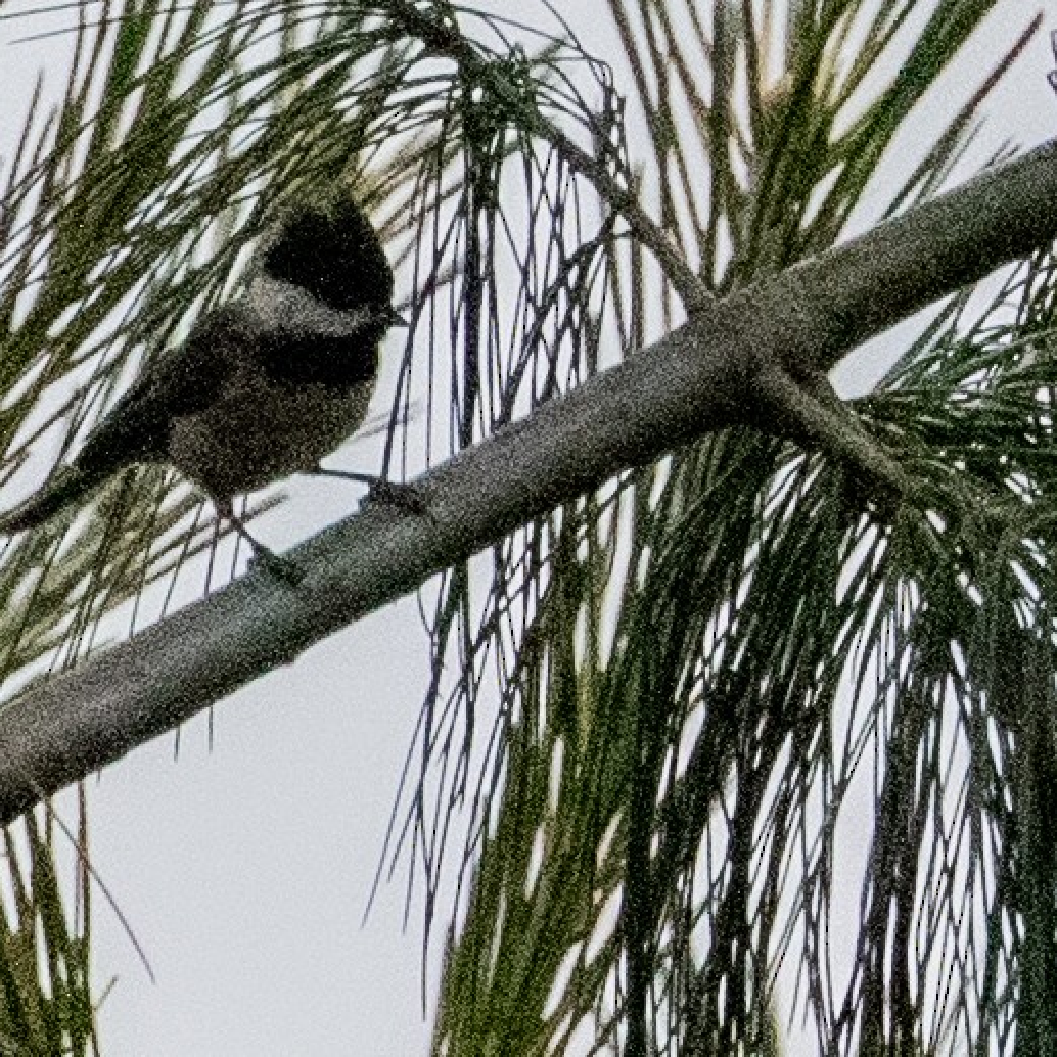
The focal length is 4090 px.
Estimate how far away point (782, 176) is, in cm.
71.9
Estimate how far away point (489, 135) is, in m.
0.700
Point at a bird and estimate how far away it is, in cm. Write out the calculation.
Pixel: (256, 371)
Edges: (7, 534), (383, 252)
Size in pixels = sqrt((383 - 7)^2 + (534 - 252)^2) = 470 px
Real size: about 10.0 cm
Distance from the camera = focal length * real size / size in pixels = 4090 * 10.0 / 470 = 87.0 cm
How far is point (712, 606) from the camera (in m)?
0.656
